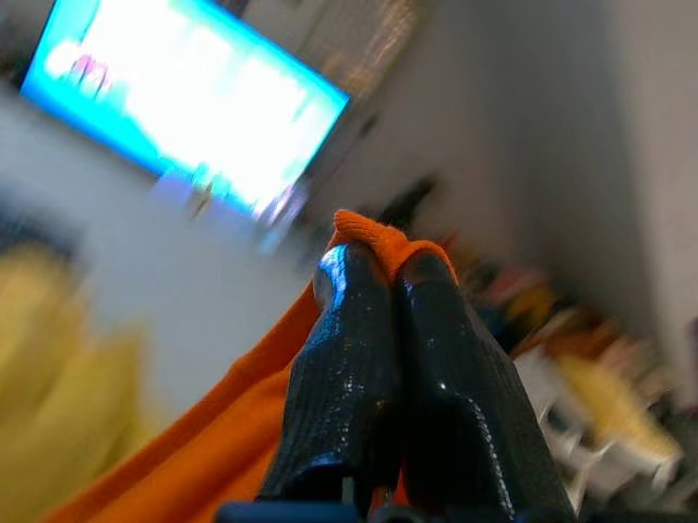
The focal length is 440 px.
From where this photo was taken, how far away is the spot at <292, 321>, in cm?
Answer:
It's about 10.8cm away.
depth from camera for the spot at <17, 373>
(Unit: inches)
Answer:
Approximately 7.4in.
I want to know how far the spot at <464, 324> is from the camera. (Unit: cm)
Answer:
Looks like 6.5cm.
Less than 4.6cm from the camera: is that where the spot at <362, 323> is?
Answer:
No
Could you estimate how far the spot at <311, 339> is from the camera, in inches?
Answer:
Somewhere near 2.6in.
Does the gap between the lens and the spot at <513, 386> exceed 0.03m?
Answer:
Yes
